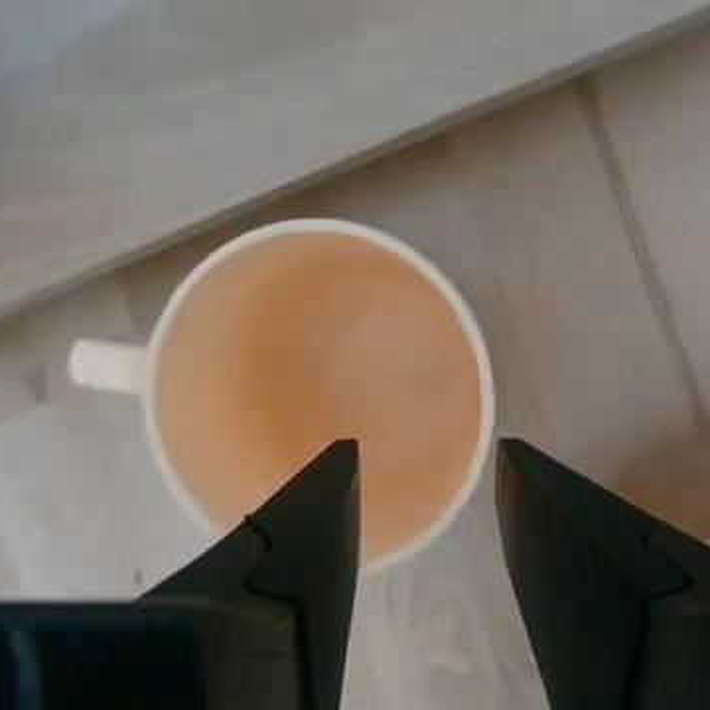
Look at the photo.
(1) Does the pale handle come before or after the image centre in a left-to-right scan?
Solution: Before.
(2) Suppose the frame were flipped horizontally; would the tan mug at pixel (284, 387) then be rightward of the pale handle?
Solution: No.
